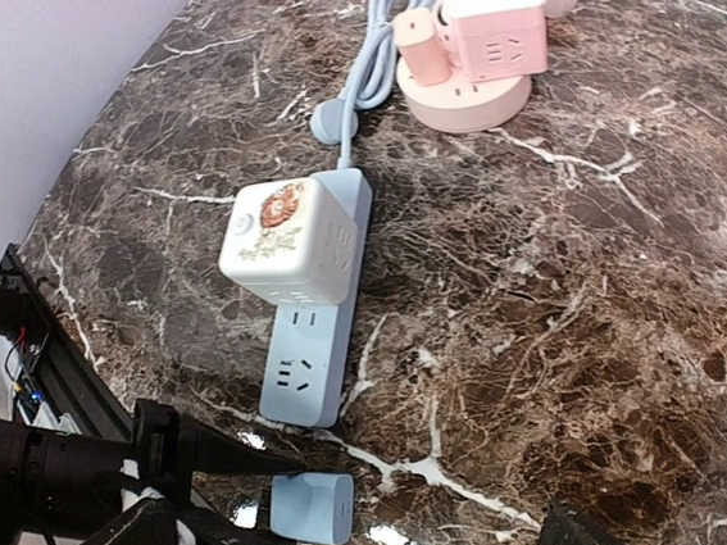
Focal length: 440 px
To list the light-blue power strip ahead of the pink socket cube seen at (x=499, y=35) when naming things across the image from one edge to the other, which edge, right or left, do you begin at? left
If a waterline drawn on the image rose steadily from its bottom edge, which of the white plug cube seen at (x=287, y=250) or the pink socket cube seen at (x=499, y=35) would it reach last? the pink socket cube
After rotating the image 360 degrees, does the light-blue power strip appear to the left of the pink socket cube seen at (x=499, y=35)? yes
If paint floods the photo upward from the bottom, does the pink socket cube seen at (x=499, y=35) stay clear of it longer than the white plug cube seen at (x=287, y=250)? yes
